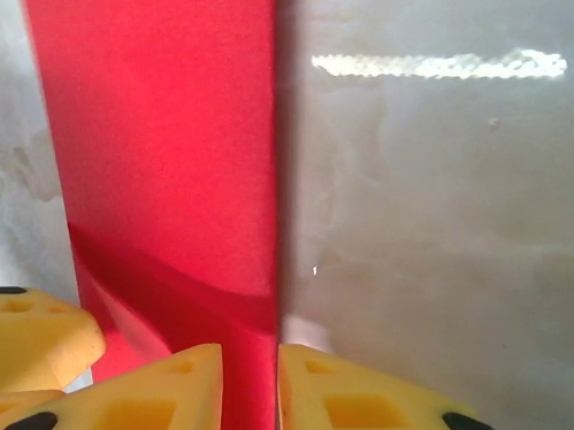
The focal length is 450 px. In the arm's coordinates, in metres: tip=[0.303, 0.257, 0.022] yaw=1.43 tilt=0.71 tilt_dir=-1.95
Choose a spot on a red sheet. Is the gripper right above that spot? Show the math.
Red sheet: pixel (150, 6)
Where the gripper would land: (286, 338)
Error right in the image ≈ -0.037 m
Error up in the image ≈ 0.073 m
Image right, in the arm's axes = (cos(yaw), sin(yaw)) = (cos(1.43), sin(1.43)) = (0.140, 0.990)
Image up, in the arm's axes = (-sin(yaw), cos(yaw)) = (-0.990, 0.140)
Move = error right × image right + error up × image up = -0.037 × (0.140, 0.990) + 0.073 × (-0.990, 0.140) = (-0.077, -0.026) m
Goal = tip + move = (0.303, 0.257) + (-0.077, -0.026) = (0.226, 0.231) m
Distance to move = √((-0.077)² + (-0.026)²) = 0.081 m
Lined up (within 0.02 m)? 0.081 ≥ 0.02, so no
